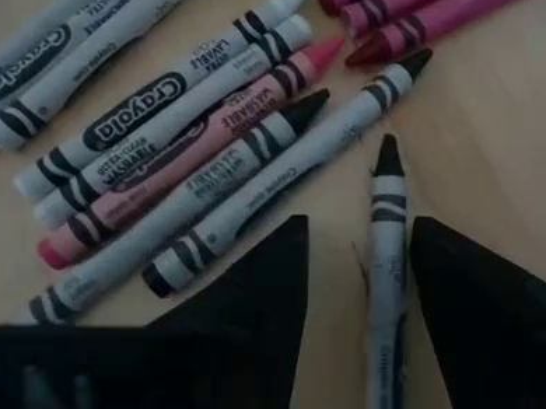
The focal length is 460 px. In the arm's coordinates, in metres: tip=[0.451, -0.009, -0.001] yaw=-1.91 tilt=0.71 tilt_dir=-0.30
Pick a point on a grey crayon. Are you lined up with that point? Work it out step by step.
Grey crayon: at (177, 266)
Going straight down, the gripper lands at: (366, 239)
Offset right in the picture ≈ -0.043 m
Offset up in the picture ≈ -0.007 m
Picture right, in the arm's axes = (cos(yaw), sin(yaw)) = (cos(-1.91), sin(-1.91)) = (-0.333, -0.943)
Picture up, in the arm's axes = (-sin(yaw), cos(yaw)) = (0.943, -0.333)
Move = offset right × picture right + offset up × picture up = -0.043 × (-0.333, -0.943) + (-0.007) × (0.943, -0.333) = (0.008, 0.043) m
Target = tip + move = (0.451, -0.009) + (0.008, 0.043) = (0.459, 0.034) m
Length of the move = √(0.008² + 0.043²) = 0.044 m
Lined up (within 0.02 m)? 0.044 ≥ 0.02, so no
